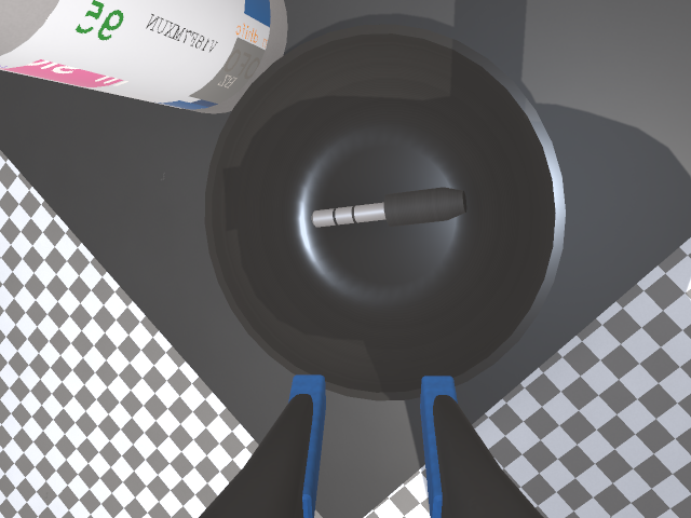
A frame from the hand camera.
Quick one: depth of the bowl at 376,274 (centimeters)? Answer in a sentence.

From the viewpoint of this photo, the bowl at 376,274 is 23.4 centimeters away.

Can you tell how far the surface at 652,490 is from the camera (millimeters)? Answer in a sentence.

In camera coordinates, the surface at 652,490 has a depth of 214 millimeters.

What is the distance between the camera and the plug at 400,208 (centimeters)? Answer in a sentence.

The camera is separated from the plug at 400,208 by 21.6 centimeters.

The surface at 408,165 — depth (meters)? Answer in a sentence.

From where the picture was taken, the surface at 408,165 is about 0.225 meters away.

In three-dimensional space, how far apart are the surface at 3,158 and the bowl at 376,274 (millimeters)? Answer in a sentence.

distance from the surface at 3,158 to the bowl at 376,274 is roughly 191 millimeters

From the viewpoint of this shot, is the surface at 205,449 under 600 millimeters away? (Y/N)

Y.

